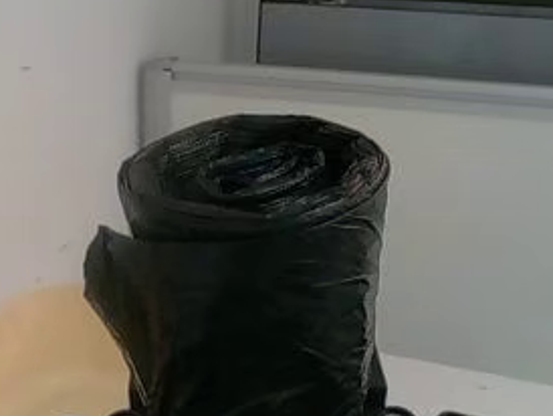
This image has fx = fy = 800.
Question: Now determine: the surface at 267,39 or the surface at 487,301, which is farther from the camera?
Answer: surface at 267,39

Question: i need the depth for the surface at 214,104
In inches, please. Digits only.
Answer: 31.8

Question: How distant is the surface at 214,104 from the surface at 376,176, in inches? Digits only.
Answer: 27.0

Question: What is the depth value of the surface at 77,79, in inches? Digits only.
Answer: 27.7

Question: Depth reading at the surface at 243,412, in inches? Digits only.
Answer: 5.4

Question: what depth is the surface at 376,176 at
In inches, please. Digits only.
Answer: 5.2

